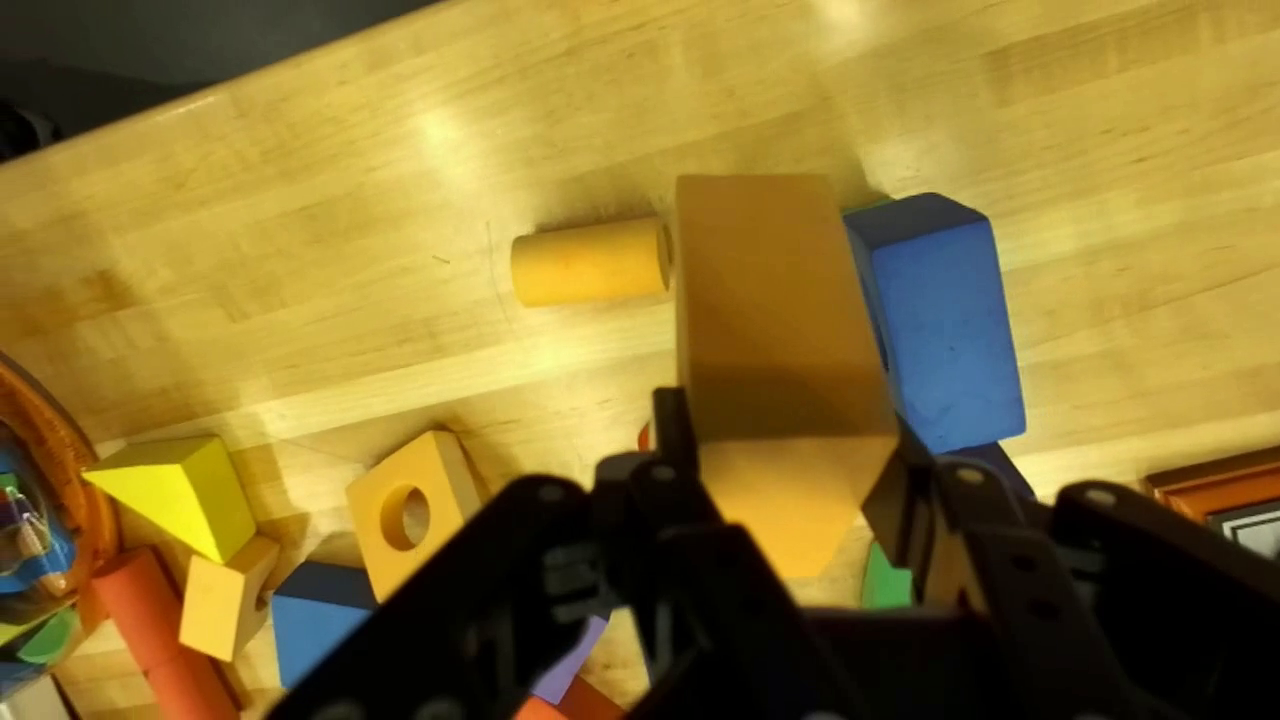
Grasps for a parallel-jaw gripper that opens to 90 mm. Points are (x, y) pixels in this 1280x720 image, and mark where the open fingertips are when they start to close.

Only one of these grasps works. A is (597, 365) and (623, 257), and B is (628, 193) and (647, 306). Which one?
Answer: B

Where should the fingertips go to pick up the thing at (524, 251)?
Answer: [[586, 201], [606, 310]]

